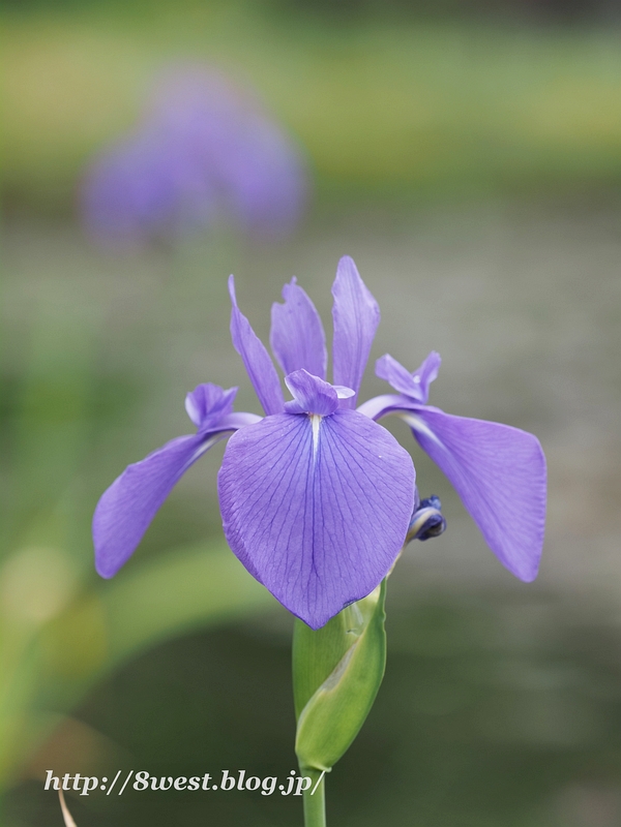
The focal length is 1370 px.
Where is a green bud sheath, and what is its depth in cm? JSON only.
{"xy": [336, 679], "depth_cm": 33.2}
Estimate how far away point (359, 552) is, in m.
0.292
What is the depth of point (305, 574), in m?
0.291
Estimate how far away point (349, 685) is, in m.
0.330
